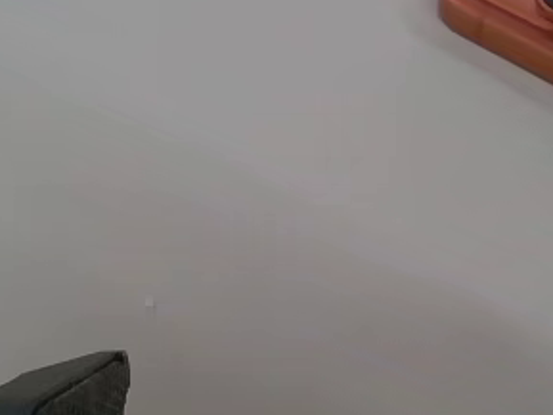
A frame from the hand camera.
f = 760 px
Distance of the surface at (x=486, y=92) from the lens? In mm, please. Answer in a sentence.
The z-distance from the camera to the surface at (x=486, y=92) is 177 millimeters.
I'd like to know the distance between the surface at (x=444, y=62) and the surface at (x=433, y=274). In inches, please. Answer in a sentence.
Going straight from the surface at (x=444, y=62) to the surface at (x=433, y=274) covers 2.5 inches.
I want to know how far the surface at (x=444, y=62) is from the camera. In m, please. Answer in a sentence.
From where the picture was taken, the surface at (x=444, y=62) is about 0.186 meters away.
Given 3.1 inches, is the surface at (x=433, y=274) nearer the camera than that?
no
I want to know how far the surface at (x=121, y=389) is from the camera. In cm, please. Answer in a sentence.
From the viewpoint of this photo, the surface at (x=121, y=389) is 10.0 centimeters away.
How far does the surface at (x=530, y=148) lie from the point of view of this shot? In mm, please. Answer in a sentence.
Looking through the camera, the surface at (x=530, y=148) is about 165 millimeters away.
